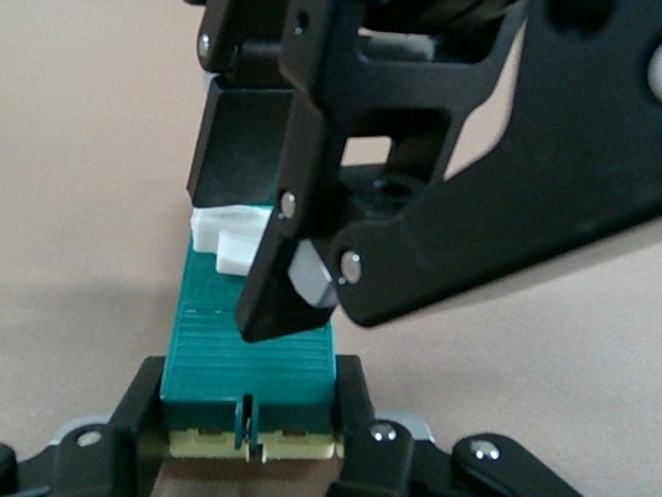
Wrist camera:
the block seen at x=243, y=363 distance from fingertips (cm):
3.1
